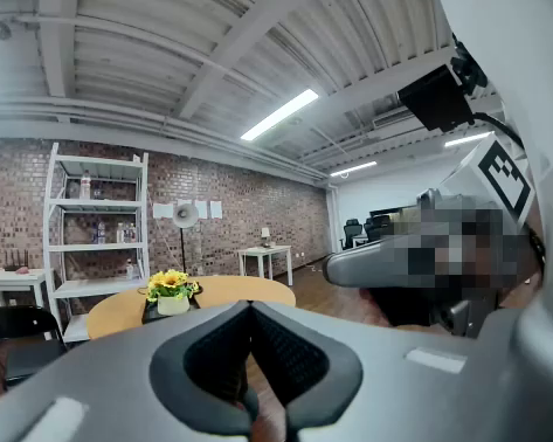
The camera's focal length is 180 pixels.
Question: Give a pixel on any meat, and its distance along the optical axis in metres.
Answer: not in this picture

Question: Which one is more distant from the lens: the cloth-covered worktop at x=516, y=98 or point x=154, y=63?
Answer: cloth-covered worktop not visible

Question: Estimate the distance between the camera and point x=136, y=211. A rough figure will do.
Answer: around 1.8 meters

Question: Point x=104, y=312 and point x=327, y=289: which one is nearer to the camera?
Answer: point x=104, y=312

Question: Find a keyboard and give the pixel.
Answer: no keyboard in this image

